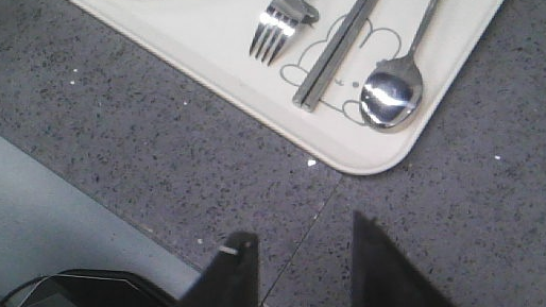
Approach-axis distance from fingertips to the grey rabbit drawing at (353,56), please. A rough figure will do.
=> ~24 centimeters.
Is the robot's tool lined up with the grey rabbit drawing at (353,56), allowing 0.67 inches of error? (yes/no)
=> No.
